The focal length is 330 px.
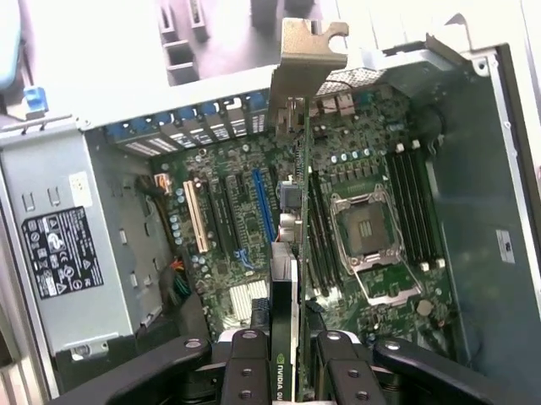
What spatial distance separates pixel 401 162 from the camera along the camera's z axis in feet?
1.34

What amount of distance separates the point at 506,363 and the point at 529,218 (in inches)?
6.72

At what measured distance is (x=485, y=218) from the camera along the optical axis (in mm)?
319

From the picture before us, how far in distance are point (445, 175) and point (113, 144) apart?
1.152 feet

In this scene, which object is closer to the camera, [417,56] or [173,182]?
[417,56]

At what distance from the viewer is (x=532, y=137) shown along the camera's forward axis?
26.0 cm

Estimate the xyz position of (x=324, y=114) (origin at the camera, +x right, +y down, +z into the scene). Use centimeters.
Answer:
(6.3, -10.7, 38.5)

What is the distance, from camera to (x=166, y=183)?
38.2 centimetres

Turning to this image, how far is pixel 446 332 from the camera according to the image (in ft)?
1.41

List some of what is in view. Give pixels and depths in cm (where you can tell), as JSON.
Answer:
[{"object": "square processor socket", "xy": [368, 232], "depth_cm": 40.9}, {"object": "bracket", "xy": [309, 50]}, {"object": "gpu", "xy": [284, 330], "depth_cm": 12.5}]

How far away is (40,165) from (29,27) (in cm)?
28.1

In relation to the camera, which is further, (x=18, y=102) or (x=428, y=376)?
(x=18, y=102)

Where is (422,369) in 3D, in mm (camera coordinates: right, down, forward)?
(40, 44, 87)

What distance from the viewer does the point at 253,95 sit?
28.3 cm

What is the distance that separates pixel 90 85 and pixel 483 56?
1.397 ft

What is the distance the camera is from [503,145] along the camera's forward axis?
266 mm

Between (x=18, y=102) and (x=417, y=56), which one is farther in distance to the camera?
(x=18, y=102)

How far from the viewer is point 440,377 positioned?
84 millimetres
